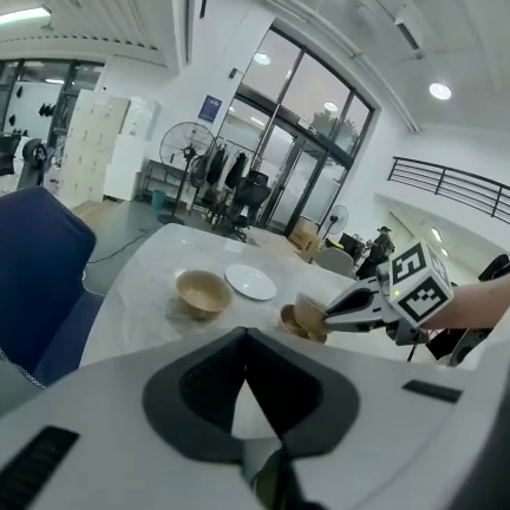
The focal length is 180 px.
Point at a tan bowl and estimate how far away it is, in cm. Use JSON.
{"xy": [201, 292], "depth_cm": 37.3}
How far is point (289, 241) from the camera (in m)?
4.41
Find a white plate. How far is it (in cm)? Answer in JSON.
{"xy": [249, 282], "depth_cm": 49.7}
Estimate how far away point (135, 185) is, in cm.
260.2
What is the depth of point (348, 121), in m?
3.76
